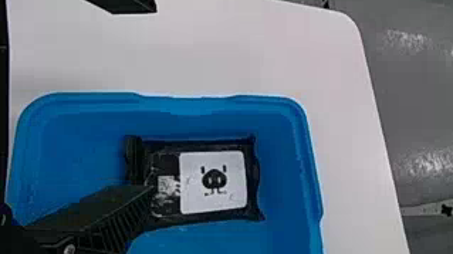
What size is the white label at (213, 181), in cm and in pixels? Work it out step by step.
Real size: about 6.7 cm
Endpoints: (181, 183), (246, 180)
Size in pixels = sqrt((246 - 181)^2 + (183 - 180)^2) = 65 px
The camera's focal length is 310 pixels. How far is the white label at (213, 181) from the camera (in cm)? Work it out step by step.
Distance = focal length * real size / size in pixels = 310 * 6.7 / 65 = 32.0 cm
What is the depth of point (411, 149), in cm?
163.0
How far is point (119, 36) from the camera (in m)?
0.345
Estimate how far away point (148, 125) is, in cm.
27.8
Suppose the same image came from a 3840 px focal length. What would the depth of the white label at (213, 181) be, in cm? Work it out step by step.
Distance = focal length * real size / size in pixels = 3840 * 6.7 / 65 = 395.8 cm
